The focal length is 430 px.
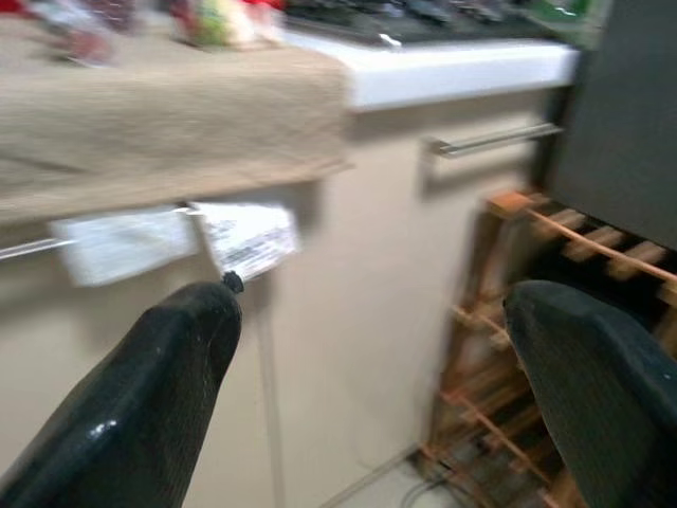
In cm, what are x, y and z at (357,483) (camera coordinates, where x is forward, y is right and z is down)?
(80.2, 2.7, 43.0)

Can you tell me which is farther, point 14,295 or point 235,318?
point 14,295

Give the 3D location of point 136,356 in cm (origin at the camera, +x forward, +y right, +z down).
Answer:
(6.3, -3.1, 1.5)

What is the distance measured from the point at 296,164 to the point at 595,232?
35.6 centimetres

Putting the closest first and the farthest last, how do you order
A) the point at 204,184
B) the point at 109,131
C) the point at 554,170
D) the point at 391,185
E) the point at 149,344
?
the point at 149,344 → the point at 109,131 → the point at 204,184 → the point at 391,185 → the point at 554,170

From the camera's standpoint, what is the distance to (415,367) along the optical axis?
26.20 inches

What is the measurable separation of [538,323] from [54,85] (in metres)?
0.25

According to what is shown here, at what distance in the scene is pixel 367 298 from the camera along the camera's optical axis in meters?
0.49

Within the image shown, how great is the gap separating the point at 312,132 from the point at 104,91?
0.13 meters

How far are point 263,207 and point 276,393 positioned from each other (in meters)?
0.25

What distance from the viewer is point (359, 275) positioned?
18.05 inches

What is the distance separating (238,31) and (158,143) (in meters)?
0.14

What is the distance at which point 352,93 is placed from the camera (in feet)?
1.06

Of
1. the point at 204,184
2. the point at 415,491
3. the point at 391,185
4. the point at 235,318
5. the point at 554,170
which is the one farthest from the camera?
the point at 415,491

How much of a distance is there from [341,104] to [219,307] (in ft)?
0.82

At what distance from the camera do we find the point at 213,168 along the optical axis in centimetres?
27.4

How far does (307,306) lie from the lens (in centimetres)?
43.9

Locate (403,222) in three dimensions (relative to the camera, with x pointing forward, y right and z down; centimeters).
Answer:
(45.6, 6.5, -3.5)

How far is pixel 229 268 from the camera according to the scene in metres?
0.32

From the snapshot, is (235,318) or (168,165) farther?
(168,165)

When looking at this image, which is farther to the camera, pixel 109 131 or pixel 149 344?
pixel 109 131

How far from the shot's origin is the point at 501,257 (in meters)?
0.58

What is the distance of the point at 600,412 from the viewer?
2.65 inches
